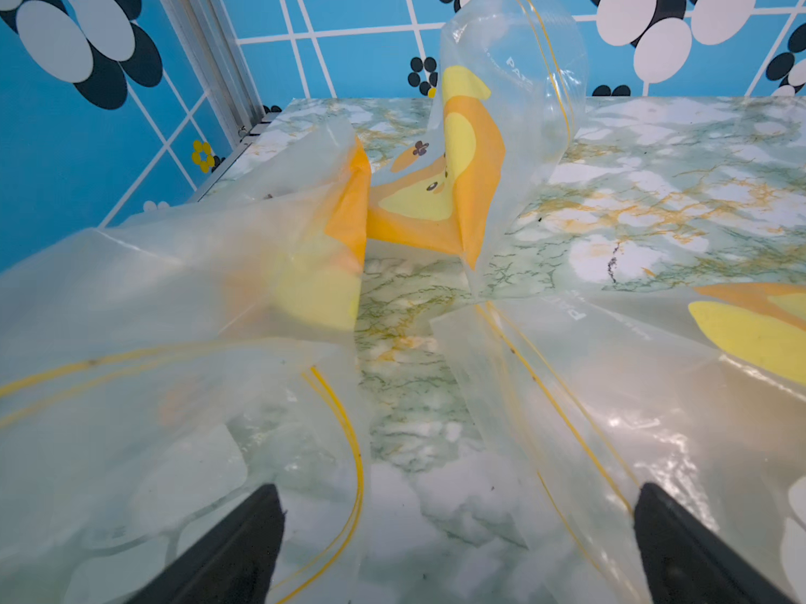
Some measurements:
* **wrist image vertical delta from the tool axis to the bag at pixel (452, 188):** 5.4 cm up
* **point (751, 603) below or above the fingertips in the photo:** below
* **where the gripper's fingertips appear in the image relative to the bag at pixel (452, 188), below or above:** below
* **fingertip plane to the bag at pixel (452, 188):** 11.3 cm
